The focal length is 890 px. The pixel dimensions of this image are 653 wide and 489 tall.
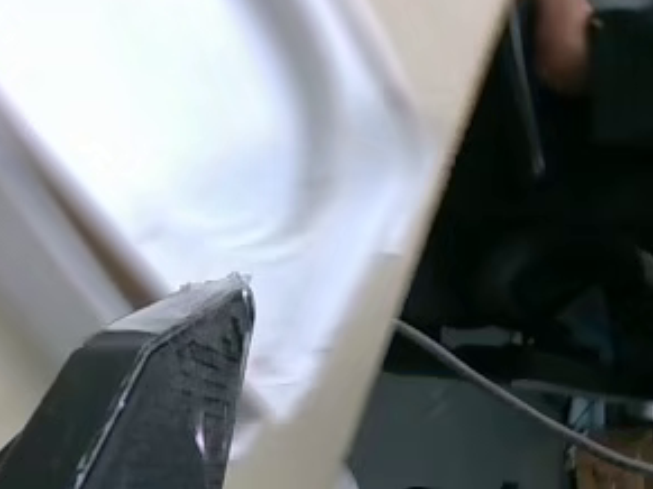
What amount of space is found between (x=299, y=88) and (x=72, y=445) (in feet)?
0.483

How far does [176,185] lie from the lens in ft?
0.548

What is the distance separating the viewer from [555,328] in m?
0.850

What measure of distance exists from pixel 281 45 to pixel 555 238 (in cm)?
69.0

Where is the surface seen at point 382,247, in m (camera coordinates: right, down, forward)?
(0.015, 0.001, 0.228)

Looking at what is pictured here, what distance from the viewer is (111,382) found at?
0.236 ft

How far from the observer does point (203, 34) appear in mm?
178

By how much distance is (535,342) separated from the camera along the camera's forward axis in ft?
2.800

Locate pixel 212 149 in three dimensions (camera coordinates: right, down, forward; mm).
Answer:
(-22, -19, 178)

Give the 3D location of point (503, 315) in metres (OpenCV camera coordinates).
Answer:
(0.174, 0.070, 0.851)

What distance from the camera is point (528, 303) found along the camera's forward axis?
0.846m

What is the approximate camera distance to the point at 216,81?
0.180m

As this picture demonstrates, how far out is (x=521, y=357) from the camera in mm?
847

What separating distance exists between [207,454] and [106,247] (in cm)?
6.1

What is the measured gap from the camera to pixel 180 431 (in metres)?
0.082

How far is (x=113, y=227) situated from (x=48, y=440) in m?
0.081

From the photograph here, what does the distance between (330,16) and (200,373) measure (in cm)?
14.5
